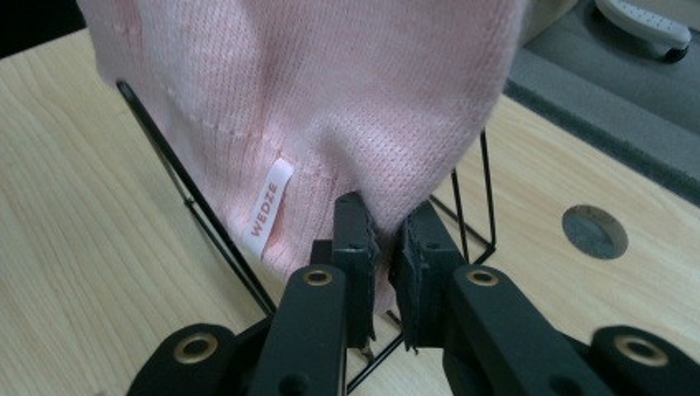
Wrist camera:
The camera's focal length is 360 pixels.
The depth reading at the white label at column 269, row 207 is 5.5 inches.
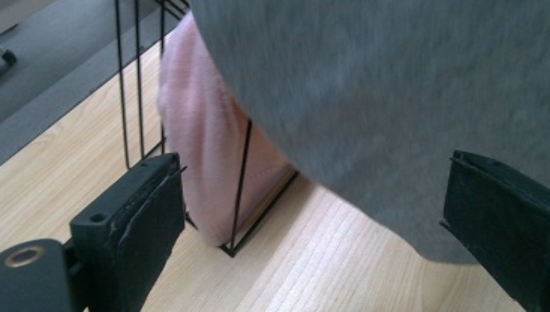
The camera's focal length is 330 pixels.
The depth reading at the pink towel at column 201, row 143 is 8.0 inches.
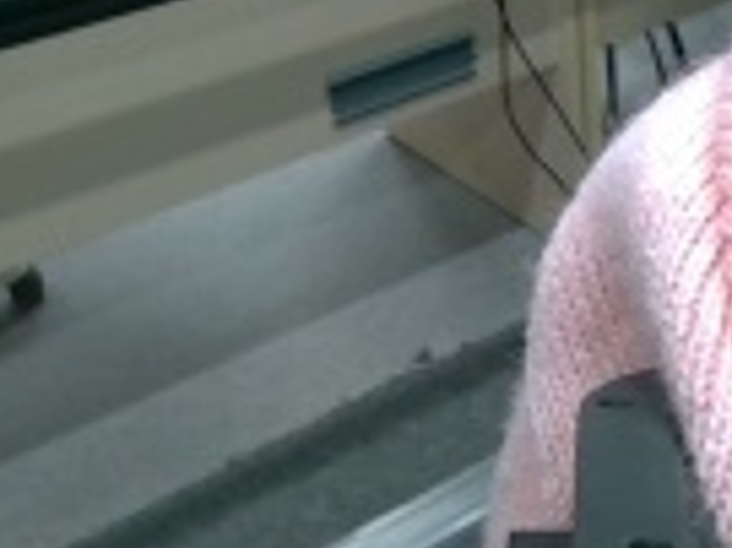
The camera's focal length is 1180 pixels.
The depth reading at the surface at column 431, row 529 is 54.4 inches.
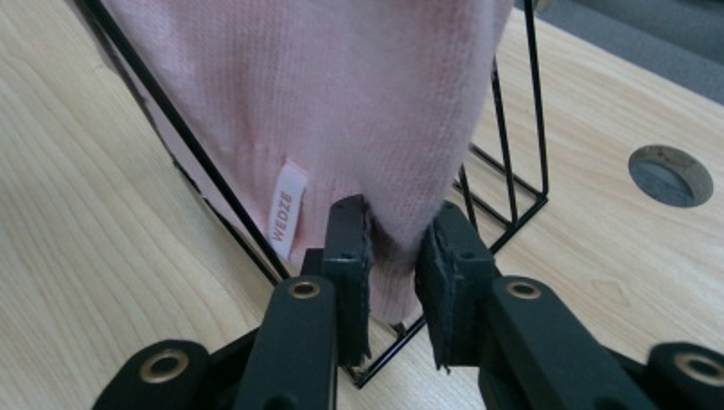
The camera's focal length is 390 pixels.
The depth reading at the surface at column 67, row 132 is 11.3 inches.
